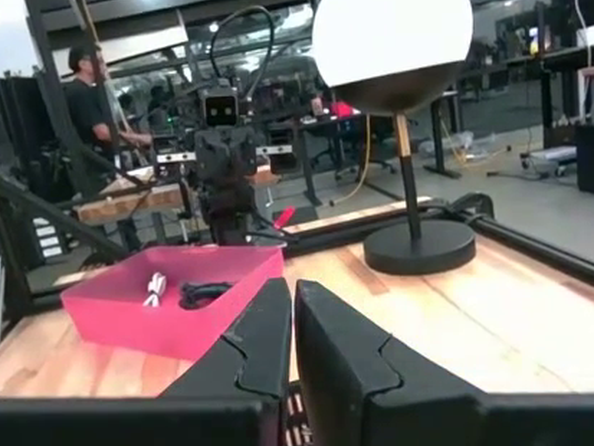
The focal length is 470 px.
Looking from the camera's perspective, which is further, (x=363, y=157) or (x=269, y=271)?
(x=363, y=157)

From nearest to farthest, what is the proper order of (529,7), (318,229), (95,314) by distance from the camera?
(95,314) → (318,229) → (529,7)

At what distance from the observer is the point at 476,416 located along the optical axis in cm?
4.0

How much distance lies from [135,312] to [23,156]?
2.396 m

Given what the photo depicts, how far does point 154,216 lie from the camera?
1806 mm

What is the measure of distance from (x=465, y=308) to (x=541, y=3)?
16.179 feet

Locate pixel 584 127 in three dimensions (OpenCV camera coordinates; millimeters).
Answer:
(2177, -727, 3739)

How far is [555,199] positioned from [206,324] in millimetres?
3873

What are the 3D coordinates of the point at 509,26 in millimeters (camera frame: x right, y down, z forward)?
(2058, -1909, 4719)

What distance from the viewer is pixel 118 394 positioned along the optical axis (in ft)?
1.540

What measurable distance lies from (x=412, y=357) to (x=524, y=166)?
16.881ft

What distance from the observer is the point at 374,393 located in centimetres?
6.2

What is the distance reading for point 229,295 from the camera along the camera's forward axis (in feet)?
1.681

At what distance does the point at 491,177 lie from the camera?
470.2cm

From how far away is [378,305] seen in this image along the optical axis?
1.872 feet

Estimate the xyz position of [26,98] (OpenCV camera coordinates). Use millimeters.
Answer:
(-1556, -717, 2552)

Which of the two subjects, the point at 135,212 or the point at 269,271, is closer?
the point at 269,271

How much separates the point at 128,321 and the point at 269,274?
17.9 cm

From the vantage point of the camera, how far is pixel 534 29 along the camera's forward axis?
4588 mm

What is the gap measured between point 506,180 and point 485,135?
104.8 cm

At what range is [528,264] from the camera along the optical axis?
0.610 meters

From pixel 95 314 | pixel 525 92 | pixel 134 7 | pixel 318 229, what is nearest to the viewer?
pixel 95 314

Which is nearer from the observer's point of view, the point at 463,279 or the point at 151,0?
the point at 463,279
